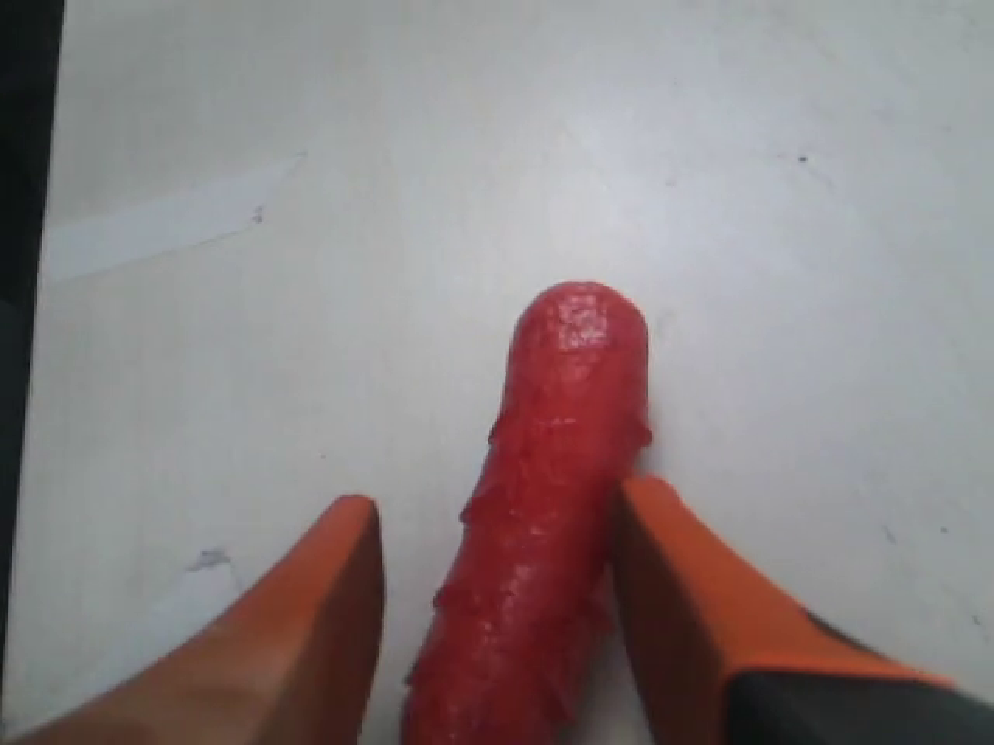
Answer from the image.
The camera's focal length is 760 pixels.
<question>Tell me how to nudge the arm so it's aiming right at the red ridged sausage @ 544,514.</question>
<answer>Right by 6 millimetres / up by 6 millimetres</answer>
